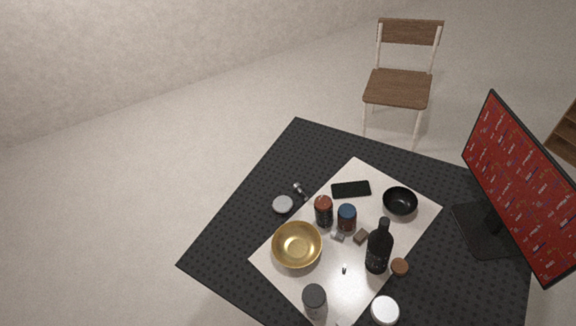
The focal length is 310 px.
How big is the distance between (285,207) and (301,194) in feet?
0.30

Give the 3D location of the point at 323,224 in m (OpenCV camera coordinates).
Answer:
(0.132, 0.231, 1.159)

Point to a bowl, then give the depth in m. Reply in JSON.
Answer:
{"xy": [296, 244], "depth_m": 1.158}

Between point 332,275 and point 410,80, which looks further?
point 410,80

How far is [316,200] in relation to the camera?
1.11 m

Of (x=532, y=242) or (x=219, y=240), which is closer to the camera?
(x=532, y=242)

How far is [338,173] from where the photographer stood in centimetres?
135.0

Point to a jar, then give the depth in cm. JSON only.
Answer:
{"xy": [314, 302], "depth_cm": 88.7}

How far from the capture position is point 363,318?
97.2 cm

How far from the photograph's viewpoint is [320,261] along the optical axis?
1107 mm

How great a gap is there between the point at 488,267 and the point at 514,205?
24.5cm

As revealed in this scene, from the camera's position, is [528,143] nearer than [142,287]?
Yes

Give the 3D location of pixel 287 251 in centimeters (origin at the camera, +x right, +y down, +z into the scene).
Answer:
(-0.2, 33.0, 114.3)

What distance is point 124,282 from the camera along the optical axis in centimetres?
204.6

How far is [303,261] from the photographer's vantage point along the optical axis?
110.7 cm

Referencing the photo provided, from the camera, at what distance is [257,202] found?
4.290 feet

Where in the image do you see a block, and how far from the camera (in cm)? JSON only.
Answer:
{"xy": [344, 322], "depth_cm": 93.6}

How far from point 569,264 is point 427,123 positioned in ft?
6.54

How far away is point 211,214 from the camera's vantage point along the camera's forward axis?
2.30m

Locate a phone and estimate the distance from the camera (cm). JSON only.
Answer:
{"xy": [350, 189], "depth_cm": 127.6}

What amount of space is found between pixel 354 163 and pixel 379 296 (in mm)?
582
